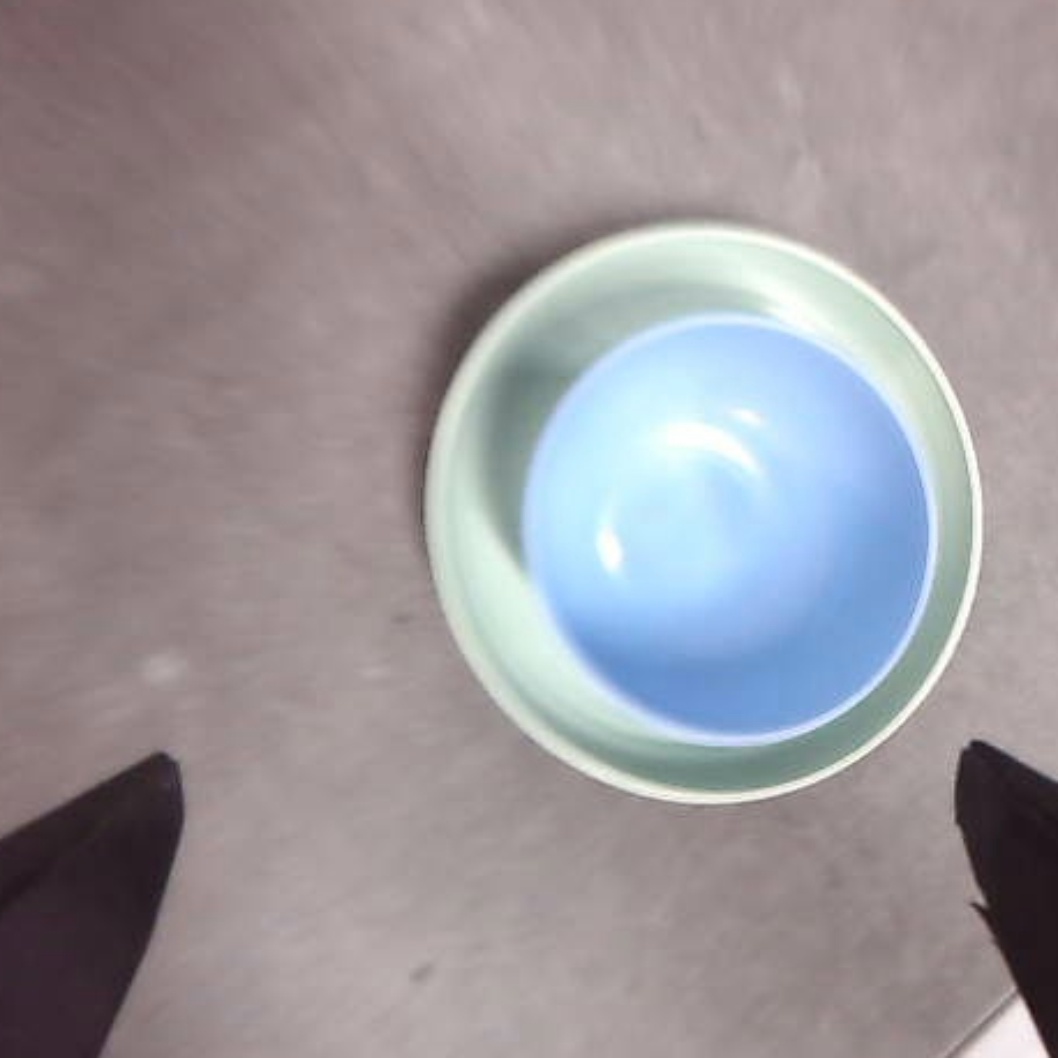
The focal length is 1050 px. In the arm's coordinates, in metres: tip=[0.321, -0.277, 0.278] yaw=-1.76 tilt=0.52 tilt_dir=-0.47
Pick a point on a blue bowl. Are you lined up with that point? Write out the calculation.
Blue bowl: pixel (728, 541)
Where the gripper would land: (469, 709)
Gap right in the picture ~ 0.094 m
Gap up in the picture ~ 0.060 m
Picture right, in the arm's axes = (cos(yaw), sin(yaw)) = (cos(-1.76), sin(-1.76)) = (-0.188, -0.982)
Picture up, in the arm's axes = (-sin(yaw), cos(yaw)) = (0.982, -0.188)
Move = gap right * picture right + gap up * picture up = 0.094 * (-0.188, -0.982) + 0.060 * (0.982, -0.188) = (0.041, -0.104) m
New position = tip + move = (0.321, -0.277) + (0.041, -0.104) = (0.362, -0.381) m
Distance to move = sqrt(0.041**2 + (-0.104)**2) = 0.112 m
Lined up (within 0.02 m)? 0.112 >= 0.02, so no
